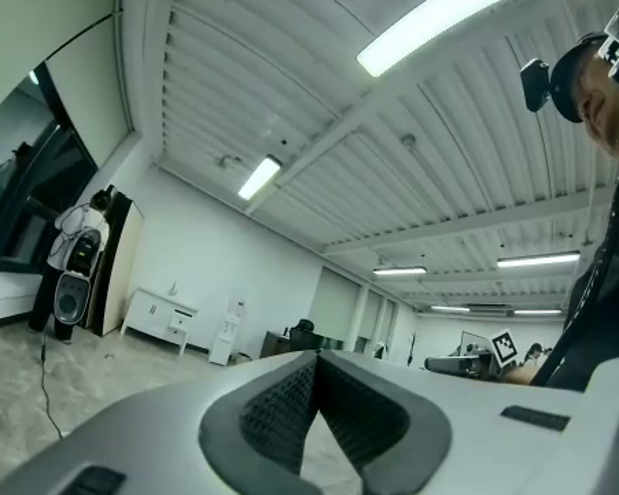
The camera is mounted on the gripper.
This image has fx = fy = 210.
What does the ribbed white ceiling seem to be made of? Corrugated metal panels
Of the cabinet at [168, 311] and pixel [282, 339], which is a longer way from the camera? Comparing the cabinet at [168, 311] with pixel [282, 339], the object at greater depth is pixel [282, 339].
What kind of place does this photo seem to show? It shows a large indoor room that looks like an office or workspace, with white walls and a grey floor.
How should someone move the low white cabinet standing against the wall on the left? Keep it upright and lift it by its body, with its doors and drawers closed.
